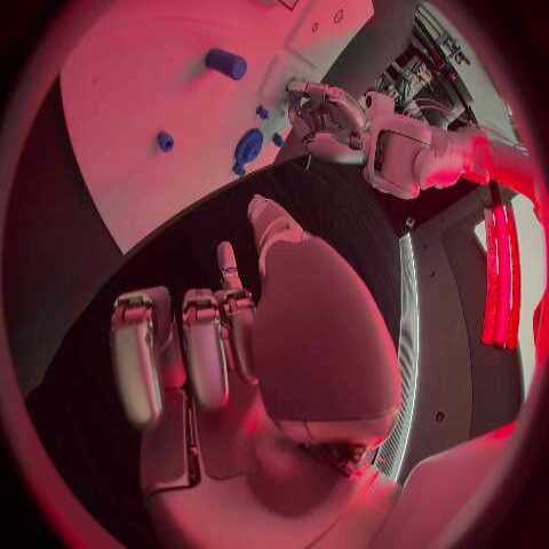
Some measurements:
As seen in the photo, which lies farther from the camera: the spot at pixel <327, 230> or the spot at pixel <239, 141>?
the spot at pixel <327, 230>

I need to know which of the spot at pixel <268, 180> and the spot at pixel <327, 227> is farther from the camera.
the spot at pixel <327, 227>

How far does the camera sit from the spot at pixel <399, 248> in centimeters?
200.0 cm

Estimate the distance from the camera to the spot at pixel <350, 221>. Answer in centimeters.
125.2 cm

